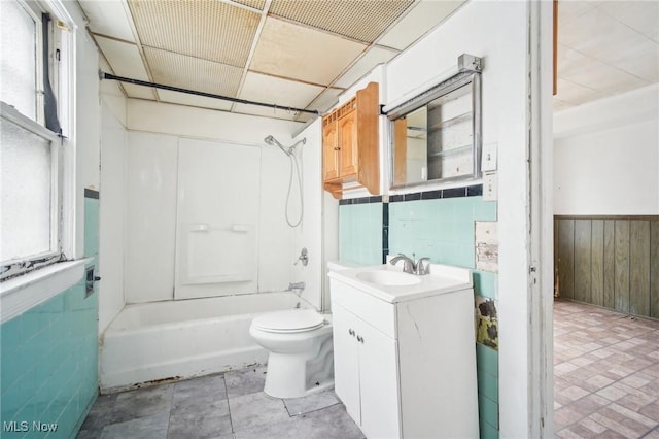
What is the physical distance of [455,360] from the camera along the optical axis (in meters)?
1.38

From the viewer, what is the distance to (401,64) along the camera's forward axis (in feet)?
6.47

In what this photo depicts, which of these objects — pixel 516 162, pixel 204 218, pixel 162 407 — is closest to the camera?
pixel 516 162

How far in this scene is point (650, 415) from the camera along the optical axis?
1746mm

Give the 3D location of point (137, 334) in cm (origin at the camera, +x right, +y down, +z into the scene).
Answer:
(-130, 78, 207)

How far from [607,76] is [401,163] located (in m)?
2.38

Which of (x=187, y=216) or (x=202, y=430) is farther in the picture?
(x=187, y=216)

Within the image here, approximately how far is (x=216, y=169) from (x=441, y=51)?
7.33 feet

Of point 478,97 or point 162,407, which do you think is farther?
point 162,407

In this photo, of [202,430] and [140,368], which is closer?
[202,430]

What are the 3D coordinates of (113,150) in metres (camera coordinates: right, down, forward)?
(-1.64, -0.52, 2.31)

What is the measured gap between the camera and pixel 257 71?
2.24m

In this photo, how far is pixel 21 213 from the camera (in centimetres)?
122

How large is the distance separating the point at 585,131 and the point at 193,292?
15.9 feet

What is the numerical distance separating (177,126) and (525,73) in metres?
2.79

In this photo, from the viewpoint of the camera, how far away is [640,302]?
3357 mm

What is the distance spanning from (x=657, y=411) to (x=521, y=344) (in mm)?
1389

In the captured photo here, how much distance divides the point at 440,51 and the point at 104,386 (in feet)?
9.50

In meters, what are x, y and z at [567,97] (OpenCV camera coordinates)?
(2.56, -1.31, 3.28)

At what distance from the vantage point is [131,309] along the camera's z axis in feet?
8.39

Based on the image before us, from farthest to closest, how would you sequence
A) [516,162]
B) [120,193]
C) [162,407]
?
1. [120,193]
2. [162,407]
3. [516,162]

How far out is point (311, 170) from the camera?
2.91 m

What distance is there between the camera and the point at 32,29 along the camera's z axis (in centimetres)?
133
